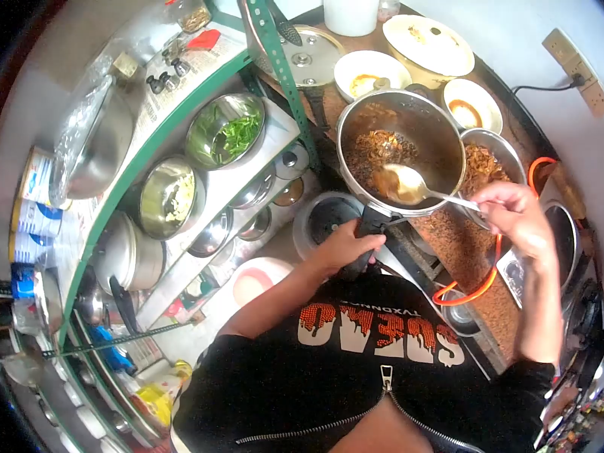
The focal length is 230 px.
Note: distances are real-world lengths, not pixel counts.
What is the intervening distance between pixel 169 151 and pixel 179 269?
51.2cm

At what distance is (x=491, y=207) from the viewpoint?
19.5cm

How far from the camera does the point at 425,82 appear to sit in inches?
18.00

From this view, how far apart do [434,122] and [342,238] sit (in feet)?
1.377

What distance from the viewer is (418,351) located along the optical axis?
0.710 feet

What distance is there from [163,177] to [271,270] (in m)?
0.554

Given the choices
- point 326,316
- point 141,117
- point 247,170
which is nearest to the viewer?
point 326,316

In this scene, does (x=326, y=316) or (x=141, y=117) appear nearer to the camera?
(x=326, y=316)

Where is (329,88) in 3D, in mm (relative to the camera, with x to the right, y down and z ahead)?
(67, -379, 558)

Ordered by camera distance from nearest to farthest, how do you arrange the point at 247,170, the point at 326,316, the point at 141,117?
the point at 326,316 < the point at 141,117 < the point at 247,170

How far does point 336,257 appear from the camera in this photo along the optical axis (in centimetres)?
36.0

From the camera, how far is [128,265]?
0.528 meters

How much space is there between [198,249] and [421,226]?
2.718 feet

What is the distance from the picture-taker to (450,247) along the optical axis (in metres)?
0.497

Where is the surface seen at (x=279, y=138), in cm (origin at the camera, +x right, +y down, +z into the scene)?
(-7.2, -27.3, 68.9)

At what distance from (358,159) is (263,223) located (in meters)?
0.693

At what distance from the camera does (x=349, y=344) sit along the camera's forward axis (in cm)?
23.3

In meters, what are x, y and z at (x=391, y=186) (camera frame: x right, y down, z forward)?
(0.101, -0.045, 0.248)

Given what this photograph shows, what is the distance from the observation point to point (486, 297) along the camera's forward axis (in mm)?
469

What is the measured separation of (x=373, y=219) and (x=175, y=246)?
64.7 centimetres

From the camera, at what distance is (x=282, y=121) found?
0.686m
